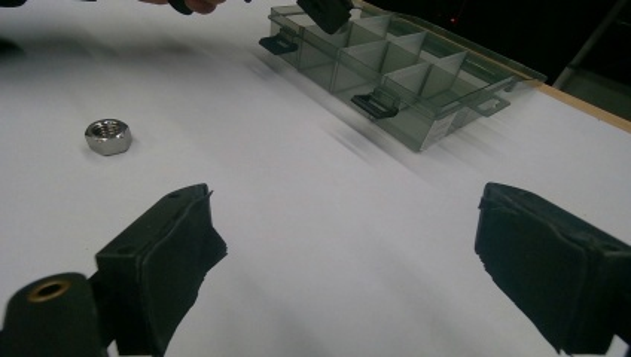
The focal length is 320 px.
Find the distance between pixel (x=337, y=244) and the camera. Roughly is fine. 17 centimetres.
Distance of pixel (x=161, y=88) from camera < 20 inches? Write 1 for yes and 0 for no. 1
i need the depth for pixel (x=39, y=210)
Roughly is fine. 16 centimetres.
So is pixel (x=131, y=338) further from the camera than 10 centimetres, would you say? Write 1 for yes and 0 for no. 0
